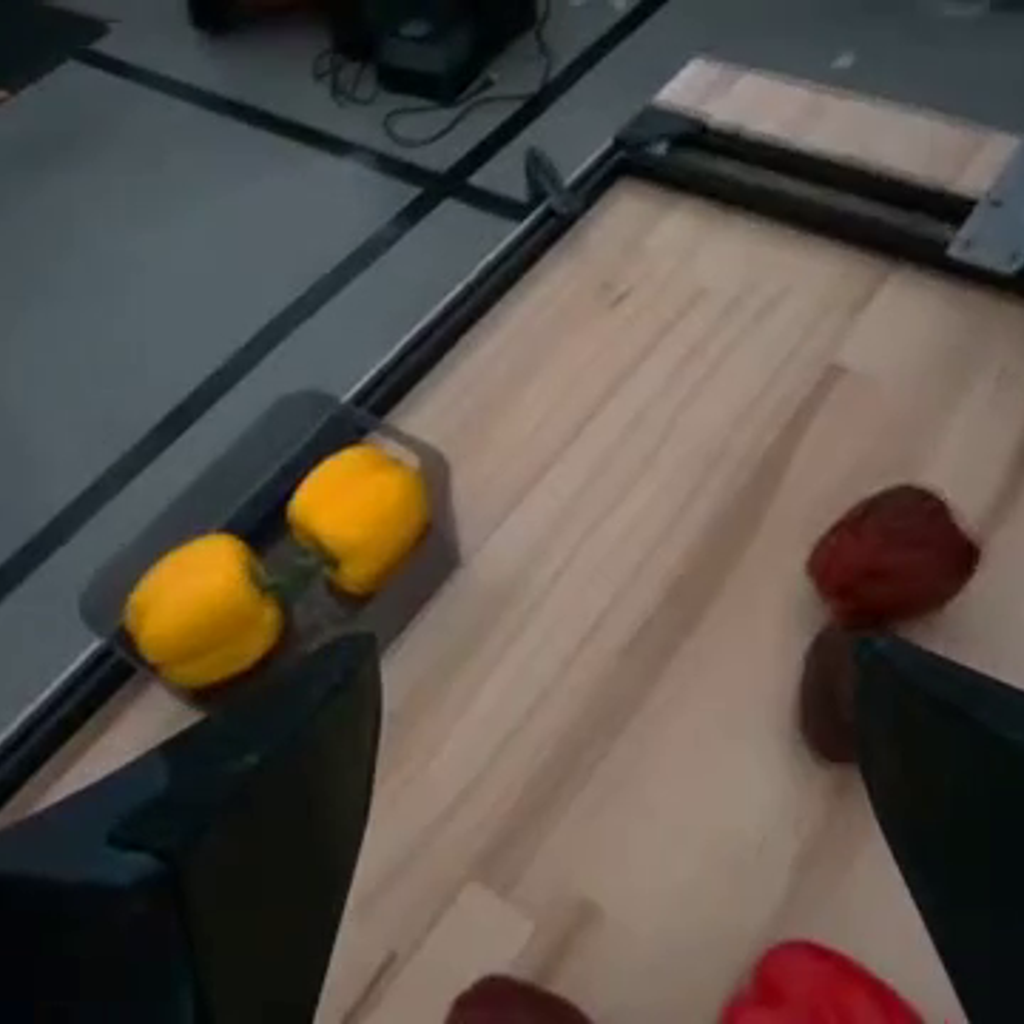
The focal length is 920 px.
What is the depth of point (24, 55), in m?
2.91
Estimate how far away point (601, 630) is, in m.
0.56
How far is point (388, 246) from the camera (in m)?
2.18
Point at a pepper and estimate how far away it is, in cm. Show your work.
Position in the image: (359, 513)
Endpoints: (311, 470), (404, 553)
Size in the image = √((404 - 311)² + (553 - 470)²) = 125 px
Actual size ≈ 7.6 cm
Distance = focal length × actual size / size in the image = 920 × 7.6 / 125 = 55.9 cm
